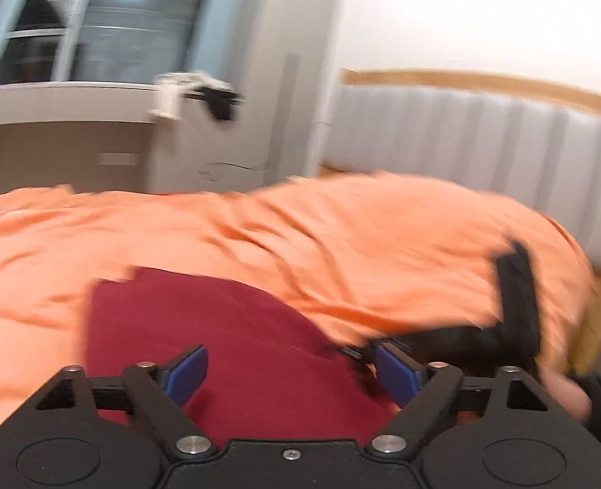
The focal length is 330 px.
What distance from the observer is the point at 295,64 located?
1848 millimetres

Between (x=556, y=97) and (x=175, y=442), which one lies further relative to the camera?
(x=556, y=97)

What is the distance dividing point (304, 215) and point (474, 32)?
1.273m

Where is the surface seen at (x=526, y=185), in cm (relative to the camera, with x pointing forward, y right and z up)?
(81.9, 67.2, 18.9)

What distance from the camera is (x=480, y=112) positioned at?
0.937 meters

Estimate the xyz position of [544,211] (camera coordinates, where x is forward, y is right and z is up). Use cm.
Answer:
(77.4, 70.7, 11.0)

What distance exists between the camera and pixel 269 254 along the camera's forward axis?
478 mm

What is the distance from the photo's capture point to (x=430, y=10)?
50.12 inches

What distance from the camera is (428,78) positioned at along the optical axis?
3.738ft

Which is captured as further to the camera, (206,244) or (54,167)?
(54,167)

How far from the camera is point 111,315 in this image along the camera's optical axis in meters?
0.237

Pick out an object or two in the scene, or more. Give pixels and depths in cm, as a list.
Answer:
- maroon garment [243,340]: 24.3 cm

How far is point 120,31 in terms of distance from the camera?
1.816m

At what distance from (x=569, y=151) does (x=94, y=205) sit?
144.8 centimetres

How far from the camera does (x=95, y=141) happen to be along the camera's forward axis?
1.784 metres

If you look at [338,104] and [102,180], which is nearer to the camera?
[338,104]

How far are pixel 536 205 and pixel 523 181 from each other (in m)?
0.081

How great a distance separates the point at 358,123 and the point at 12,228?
1325 millimetres
